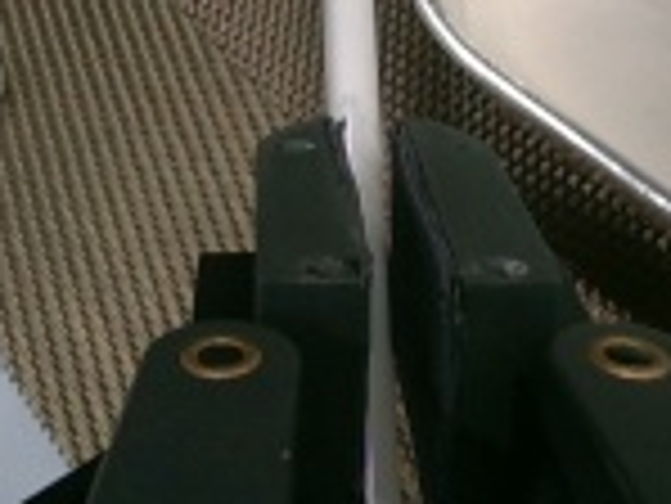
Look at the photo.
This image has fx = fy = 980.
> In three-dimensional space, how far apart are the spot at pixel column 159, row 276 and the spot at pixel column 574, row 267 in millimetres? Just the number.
53
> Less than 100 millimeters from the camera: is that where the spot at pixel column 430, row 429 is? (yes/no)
Yes.
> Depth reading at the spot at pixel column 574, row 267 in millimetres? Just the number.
125
